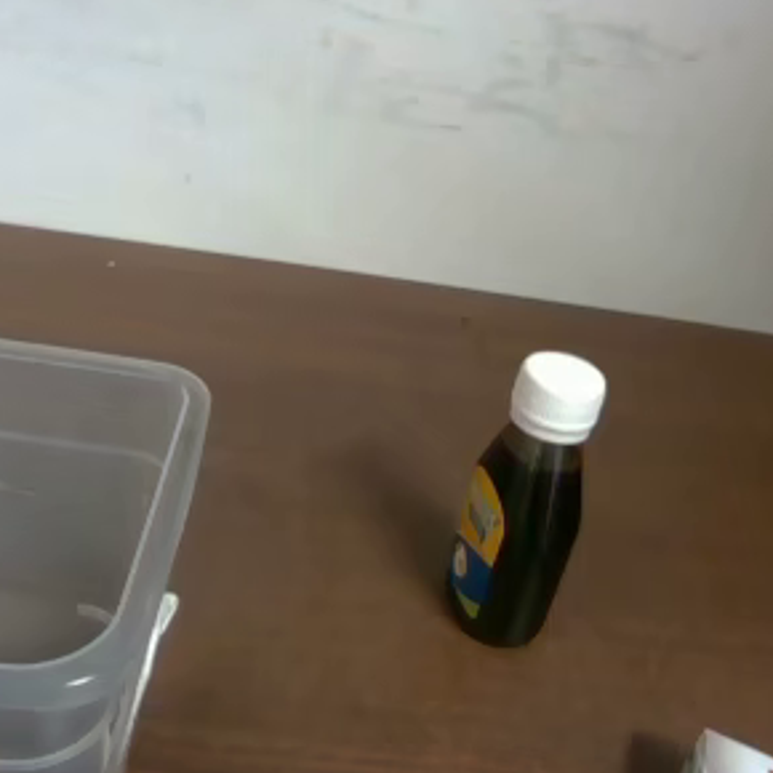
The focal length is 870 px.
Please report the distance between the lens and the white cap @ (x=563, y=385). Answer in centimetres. 29.4 centimetres
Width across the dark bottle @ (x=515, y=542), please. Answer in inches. 1.5 inches
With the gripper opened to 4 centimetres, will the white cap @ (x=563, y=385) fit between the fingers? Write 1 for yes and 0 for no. 1
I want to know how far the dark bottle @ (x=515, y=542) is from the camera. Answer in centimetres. 31.3 centimetres
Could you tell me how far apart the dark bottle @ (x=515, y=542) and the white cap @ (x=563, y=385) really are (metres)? 0.062 metres
